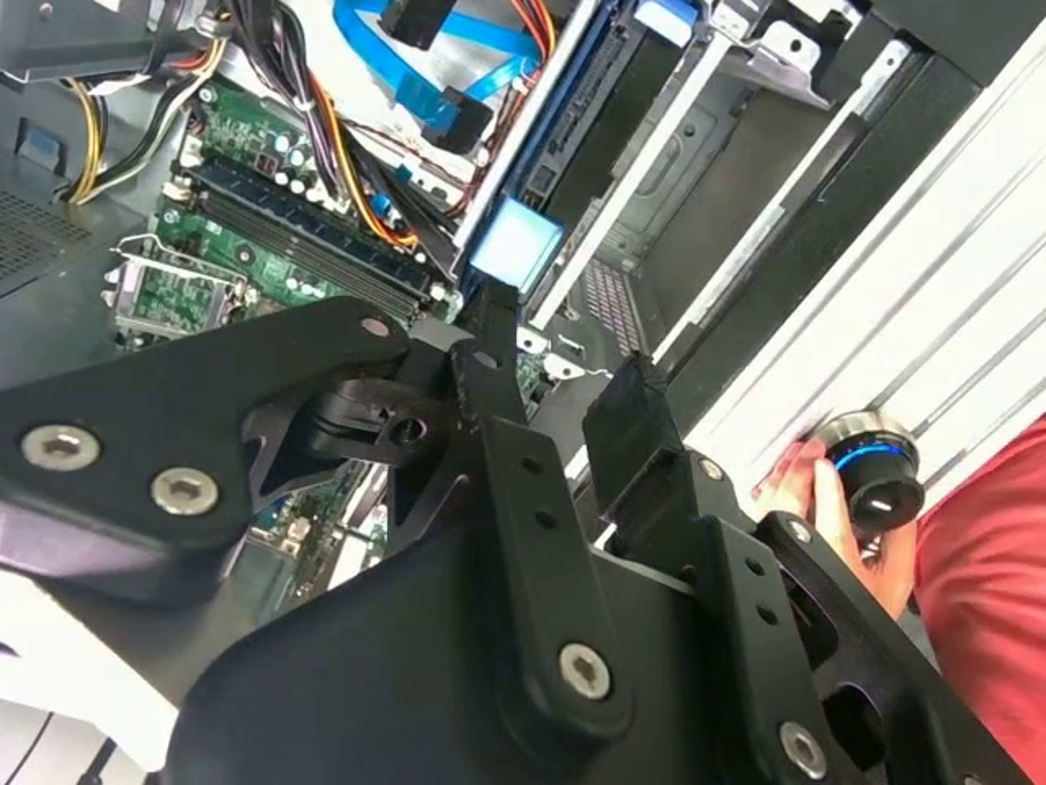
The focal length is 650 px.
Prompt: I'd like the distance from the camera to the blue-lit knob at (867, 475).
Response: About 398 mm.

